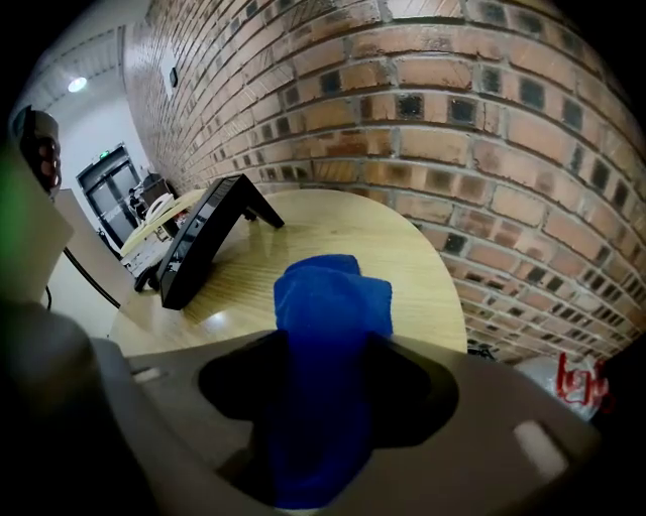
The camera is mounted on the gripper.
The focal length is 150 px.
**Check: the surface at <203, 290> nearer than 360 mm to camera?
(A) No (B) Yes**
B

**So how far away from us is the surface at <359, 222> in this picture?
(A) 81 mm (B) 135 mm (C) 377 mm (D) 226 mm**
D

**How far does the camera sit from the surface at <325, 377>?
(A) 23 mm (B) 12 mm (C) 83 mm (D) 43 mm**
C

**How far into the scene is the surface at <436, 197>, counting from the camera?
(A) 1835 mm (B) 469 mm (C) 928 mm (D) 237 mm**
D

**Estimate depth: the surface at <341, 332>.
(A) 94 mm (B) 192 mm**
A

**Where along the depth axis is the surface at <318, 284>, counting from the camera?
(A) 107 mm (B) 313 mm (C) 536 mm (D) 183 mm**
A

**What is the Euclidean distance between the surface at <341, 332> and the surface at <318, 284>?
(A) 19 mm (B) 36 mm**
B

